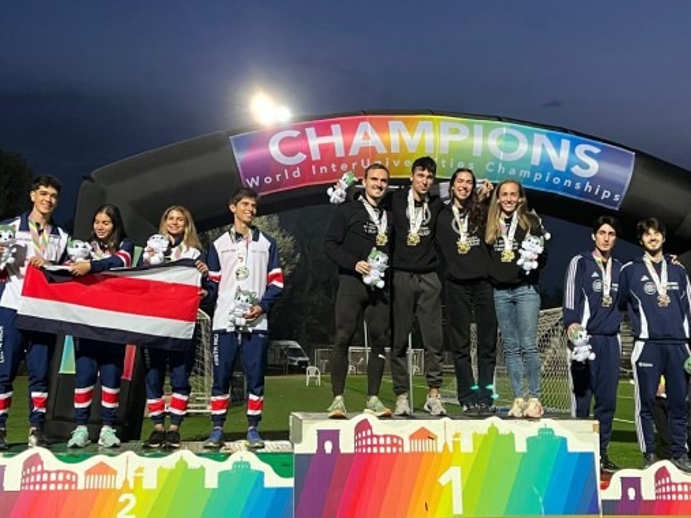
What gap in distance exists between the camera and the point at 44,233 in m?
5.37

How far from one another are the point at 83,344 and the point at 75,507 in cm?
121

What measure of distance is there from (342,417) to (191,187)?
3.80 metres

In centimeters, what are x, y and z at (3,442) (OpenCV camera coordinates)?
(-231, 124, 505)

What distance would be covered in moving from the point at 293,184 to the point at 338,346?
10.0 ft

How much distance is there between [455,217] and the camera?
5.65 meters

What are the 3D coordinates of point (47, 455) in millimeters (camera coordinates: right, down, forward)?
(-1797, 1187, 4499)

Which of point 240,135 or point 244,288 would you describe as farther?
point 240,135

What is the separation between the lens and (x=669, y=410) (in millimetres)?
5775

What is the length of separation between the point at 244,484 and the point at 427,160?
2.70 m

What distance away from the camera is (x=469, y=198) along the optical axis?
18.8ft

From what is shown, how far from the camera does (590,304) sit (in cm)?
565

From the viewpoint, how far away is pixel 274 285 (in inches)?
214

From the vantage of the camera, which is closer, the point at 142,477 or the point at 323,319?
the point at 142,477

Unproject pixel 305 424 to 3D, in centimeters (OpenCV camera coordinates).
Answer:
(-25, 105, 467)

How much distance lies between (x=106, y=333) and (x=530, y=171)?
16.3ft

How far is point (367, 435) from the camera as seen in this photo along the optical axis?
479 centimetres

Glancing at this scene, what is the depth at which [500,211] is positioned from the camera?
18.3 ft

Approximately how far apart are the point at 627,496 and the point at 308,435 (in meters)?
2.23

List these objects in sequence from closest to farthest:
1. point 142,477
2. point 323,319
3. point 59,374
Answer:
point 142,477, point 59,374, point 323,319

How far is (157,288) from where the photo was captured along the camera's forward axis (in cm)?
539

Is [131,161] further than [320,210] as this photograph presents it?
No

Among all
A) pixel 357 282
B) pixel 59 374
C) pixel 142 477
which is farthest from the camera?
pixel 59 374
